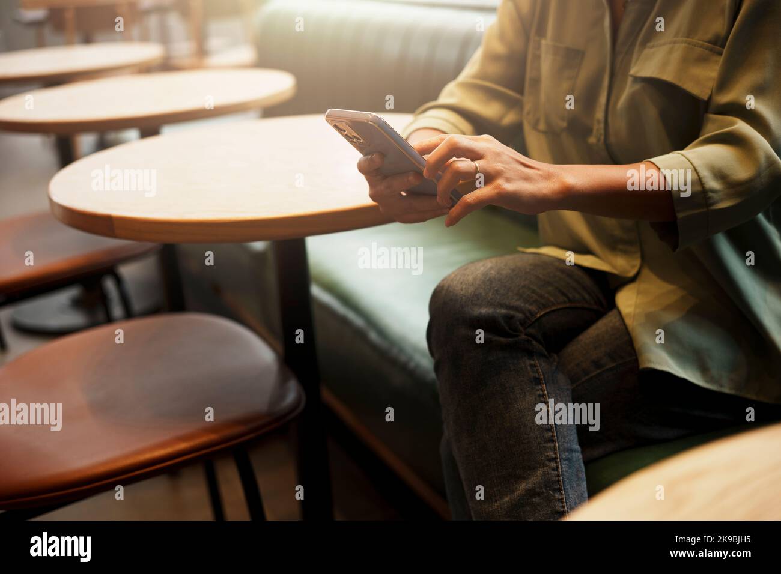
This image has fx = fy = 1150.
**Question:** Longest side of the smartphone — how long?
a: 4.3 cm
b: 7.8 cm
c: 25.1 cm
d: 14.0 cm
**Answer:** d: 14.0 cm

